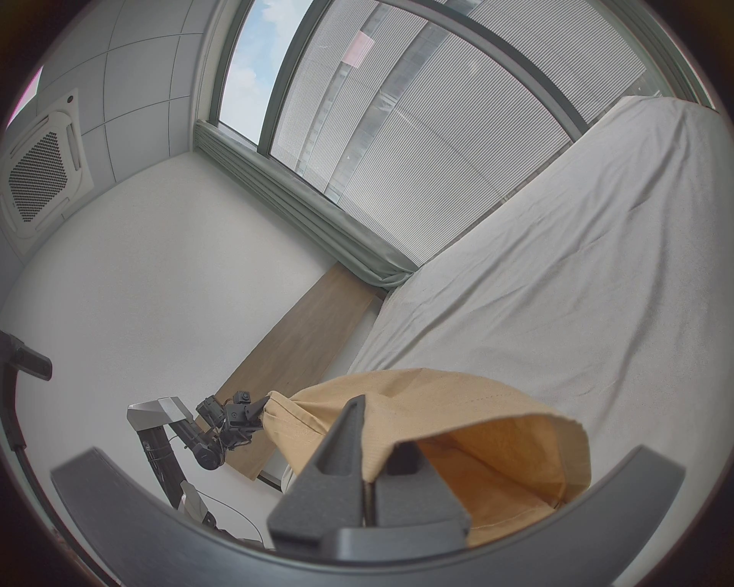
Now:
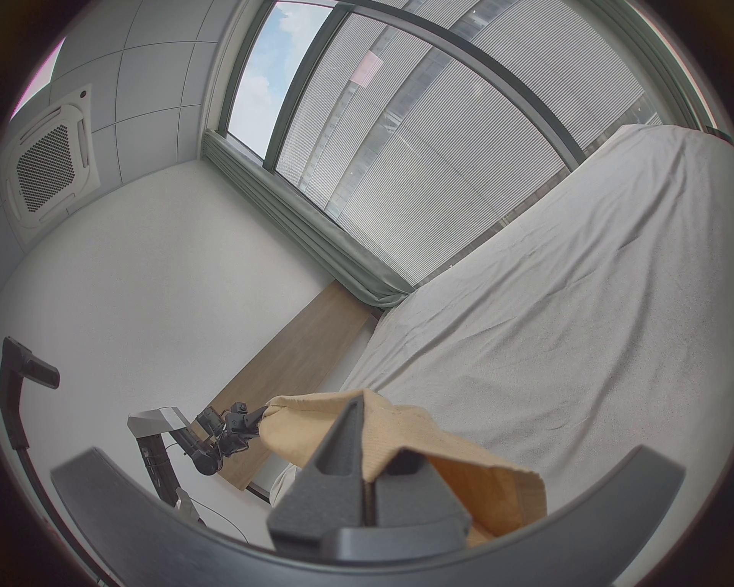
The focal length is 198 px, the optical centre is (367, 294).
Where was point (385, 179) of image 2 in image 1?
[384, 156]
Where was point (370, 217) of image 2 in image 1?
[370, 196]
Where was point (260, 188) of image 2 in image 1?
[257, 174]
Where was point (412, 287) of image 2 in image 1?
[416, 265]
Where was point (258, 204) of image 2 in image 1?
[255, 191]
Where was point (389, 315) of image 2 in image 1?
[394, 295]
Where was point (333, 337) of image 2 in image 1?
[339, 319]
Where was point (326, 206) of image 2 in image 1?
[325, 189]
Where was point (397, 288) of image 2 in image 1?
[401, 267]
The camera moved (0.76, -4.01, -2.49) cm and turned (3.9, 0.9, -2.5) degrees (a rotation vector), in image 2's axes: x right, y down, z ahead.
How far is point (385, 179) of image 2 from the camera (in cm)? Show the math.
Same point in image 1: (384, 156)
Lens distortion: too large to triangulate
Depth by eye ≈ 117.2 cm
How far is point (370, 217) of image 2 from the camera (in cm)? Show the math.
Same point in image 1: (370, 196)
Lens distortion: small
With the camera's turn undone = (370, 196) rotated by (-3.9, -0.9, 2.5) degrees = (371, 212)
Parallax in y = 212 − 217 = -5 px, too small to triangulate
Depth by eye ≈ 137.0 cm
